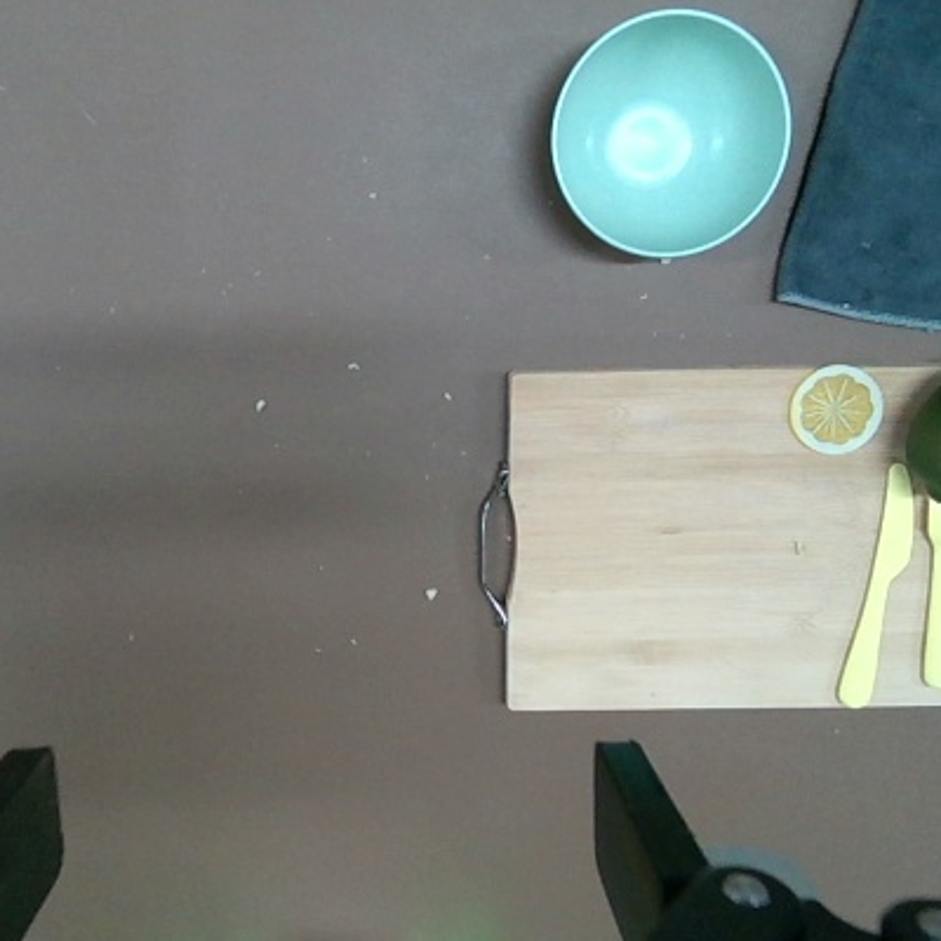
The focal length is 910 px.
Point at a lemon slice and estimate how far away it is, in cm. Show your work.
Position in the image: (841, 401)
Edges: (791, 409), (883, 409)
Span in pixels = 883 - 791 = 92 px
Real span ≈ 5.8 cm
Depth = focal length · real span / span in pixels = 910 · 5.8 / 92 = 57.4 cm
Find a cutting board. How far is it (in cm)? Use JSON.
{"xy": [695, 551], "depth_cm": 59.9}
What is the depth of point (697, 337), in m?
0.580
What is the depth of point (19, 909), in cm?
13.3
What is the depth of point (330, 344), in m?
0.587
